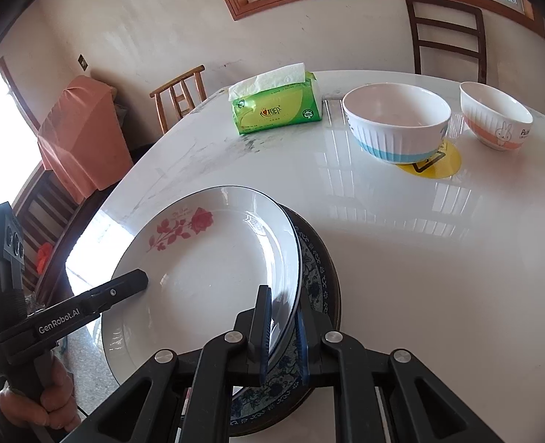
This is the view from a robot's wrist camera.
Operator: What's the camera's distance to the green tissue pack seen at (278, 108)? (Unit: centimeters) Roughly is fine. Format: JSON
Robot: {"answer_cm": 30}
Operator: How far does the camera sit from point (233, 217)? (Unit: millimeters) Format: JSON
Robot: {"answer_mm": 180}
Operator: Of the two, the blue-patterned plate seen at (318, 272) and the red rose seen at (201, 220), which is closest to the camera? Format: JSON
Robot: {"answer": "blue-patterned plate"}
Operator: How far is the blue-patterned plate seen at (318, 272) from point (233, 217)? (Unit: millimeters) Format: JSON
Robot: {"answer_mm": 80}
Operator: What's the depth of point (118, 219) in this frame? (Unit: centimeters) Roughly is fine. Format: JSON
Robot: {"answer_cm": 36}
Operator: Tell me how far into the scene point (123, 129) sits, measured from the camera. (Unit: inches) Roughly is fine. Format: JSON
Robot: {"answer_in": 81}
